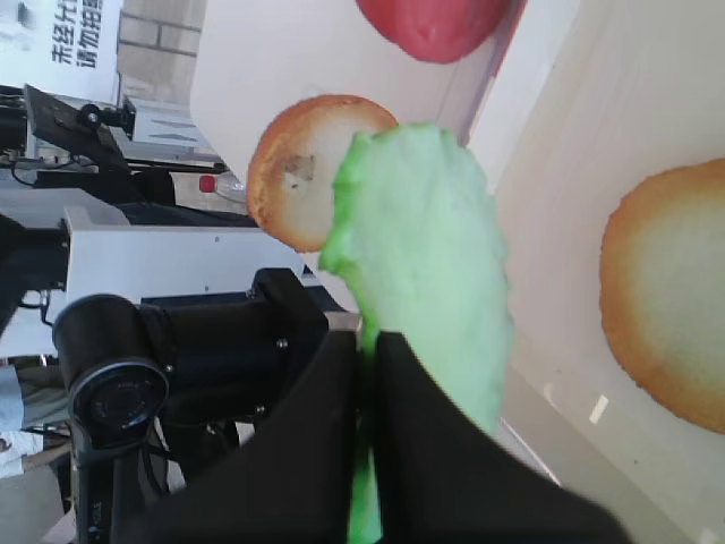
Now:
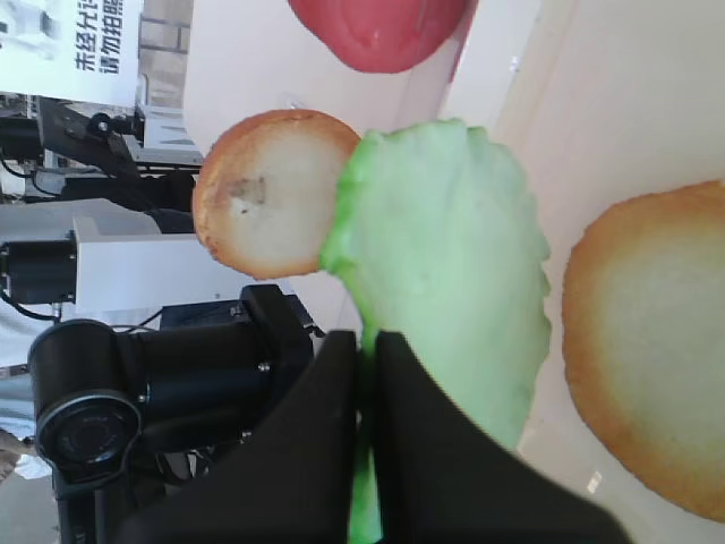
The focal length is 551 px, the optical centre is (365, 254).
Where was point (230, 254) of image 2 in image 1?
[278, 226]
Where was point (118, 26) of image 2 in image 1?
[97, 20]
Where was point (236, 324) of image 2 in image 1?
[252, 304]
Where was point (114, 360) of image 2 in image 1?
[141, 334]
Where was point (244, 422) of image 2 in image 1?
[260, 397]
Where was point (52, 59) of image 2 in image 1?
[28, 50]
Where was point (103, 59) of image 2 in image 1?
[81, 52]
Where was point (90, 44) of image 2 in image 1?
[67, 37]
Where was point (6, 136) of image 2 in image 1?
out of view
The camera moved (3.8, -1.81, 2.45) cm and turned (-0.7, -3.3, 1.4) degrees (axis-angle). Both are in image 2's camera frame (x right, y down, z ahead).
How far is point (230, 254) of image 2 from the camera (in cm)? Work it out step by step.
Same point in image 1: (278, 226)
Lens distortion: small
Without the rotation = (278, 226) rotated by (0.7, 3.3, -1.4) degrees = (309, 221)
Shift in x = 309 − 230 = 79 px
Pixels from centre = 309 − 365 = -56 px
Depth = (focal length × move right − pixels from centre × move ahead) / shift = (551 × 3.8 − (-56) × 2.45) / 79 = (2093.8 − (-137.2)) / 79 = 2231 / 79 = 28.2 cm
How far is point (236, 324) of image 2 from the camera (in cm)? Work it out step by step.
Same point in image 1: (252, 304)
Lens distortion: small
Without the rotation = (252, 304) rotated by (0.7, 3.3, -1.4) degrees = (286, 299)
Shift in x = 286 − 236 = 50 px
Pixels from centre = 286 − 365 = -79 px
Depth = (focal length × move right − pixels from centre × move ahead) / shift = (551 × 3.8 − (-79) × 2.45) / 50 = (2093.8 − (-193.55)) / 50 = 2287.35 / 50 = 45.7 cm
